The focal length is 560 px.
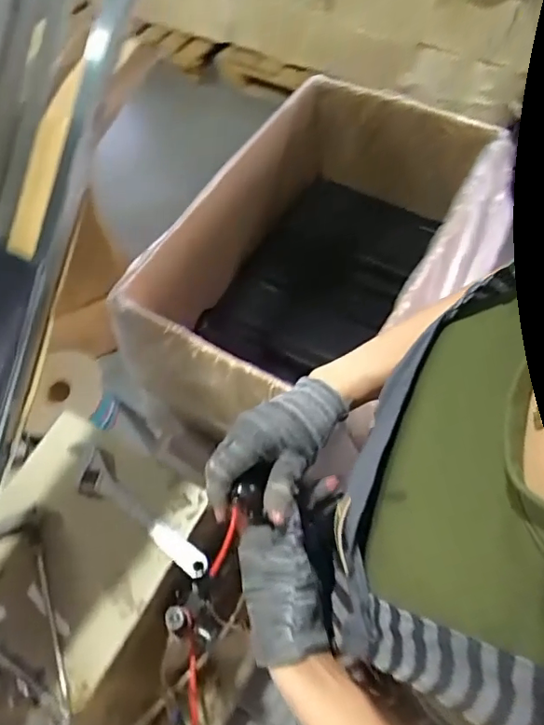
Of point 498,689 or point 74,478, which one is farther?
point 74,478

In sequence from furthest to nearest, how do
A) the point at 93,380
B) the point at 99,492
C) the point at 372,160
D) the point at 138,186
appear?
the point at 138,186
the point at 93,380
the point at 372,160
the point at 99,492

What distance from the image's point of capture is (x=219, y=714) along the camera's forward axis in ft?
3.696

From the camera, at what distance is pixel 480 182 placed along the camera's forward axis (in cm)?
83.4

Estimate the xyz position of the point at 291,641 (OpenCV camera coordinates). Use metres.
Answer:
(0.014, 0.203, 0.406)

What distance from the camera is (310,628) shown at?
0.427 meters

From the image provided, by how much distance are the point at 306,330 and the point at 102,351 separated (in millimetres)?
979

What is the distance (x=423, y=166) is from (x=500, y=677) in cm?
92.5

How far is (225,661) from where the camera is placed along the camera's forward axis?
112.1cm

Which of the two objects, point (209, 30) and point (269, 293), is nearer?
point (269, 293)

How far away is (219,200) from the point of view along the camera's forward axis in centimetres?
87.5

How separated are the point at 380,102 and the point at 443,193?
8.16 inches

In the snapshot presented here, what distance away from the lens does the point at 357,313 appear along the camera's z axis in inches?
40.22

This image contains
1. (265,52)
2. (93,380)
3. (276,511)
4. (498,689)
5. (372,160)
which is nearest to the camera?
(498,689)

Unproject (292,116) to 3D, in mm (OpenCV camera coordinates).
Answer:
(34, -405, 918)

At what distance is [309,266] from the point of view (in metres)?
1.023

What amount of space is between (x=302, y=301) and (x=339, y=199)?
195 millimetres

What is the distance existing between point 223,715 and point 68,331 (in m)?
1.075

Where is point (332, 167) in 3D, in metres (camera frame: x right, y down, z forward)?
(0.105, -0.342, 0.979)

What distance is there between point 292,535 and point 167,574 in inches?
17.19

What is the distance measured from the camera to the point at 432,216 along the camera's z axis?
1.042 meters

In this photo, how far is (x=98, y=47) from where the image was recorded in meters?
0.554

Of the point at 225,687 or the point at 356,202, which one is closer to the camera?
the point at 356,202
